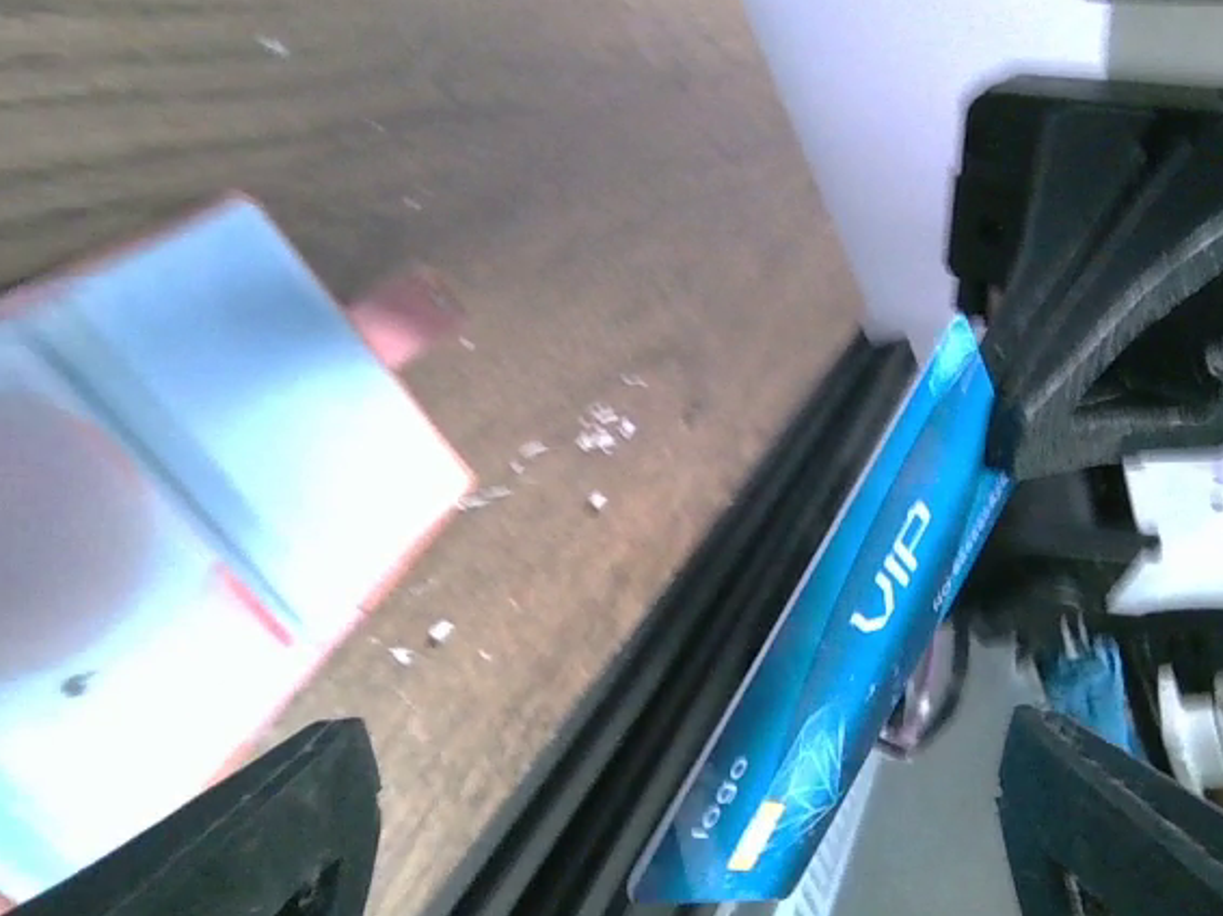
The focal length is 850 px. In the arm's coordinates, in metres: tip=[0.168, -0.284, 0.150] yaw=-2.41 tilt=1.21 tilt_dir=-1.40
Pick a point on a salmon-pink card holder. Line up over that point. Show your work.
Salmon-pink card holder: pixel (180, 515)
Going straight down, the gripper lands at: (145, 822)
Offset right in the image ≈ -0.010 m (measured parallel to the ground, though from here the point appears right of the landing spot)
Offset up in the image ≈ 0.062 m
Image right, in the arm's axes = (cos(yaw), sin(yaw)) = (cos(-2.41), sin(-2.41)) = (-0.744, -0.668)
Image up, in the arm's axes = (-sin(yaw), cos(yaw)) = (0.668, -0.744)
Move = offset right × image right + offset up × image up = -0.010 × (-0.744, -0.668) + 0.062 × (0.668, -0.744) = (0.049, -0.039) m
Goal = tip + move = (0.168, -0.284) + (0.049, -0.039) = (0.217, -0.323) m
Distance to move = √(0.049² + (-0.039)²) = 0.063 m
Already lined up (within 0.02 m)? 0.063 ≥ 0.02, so no
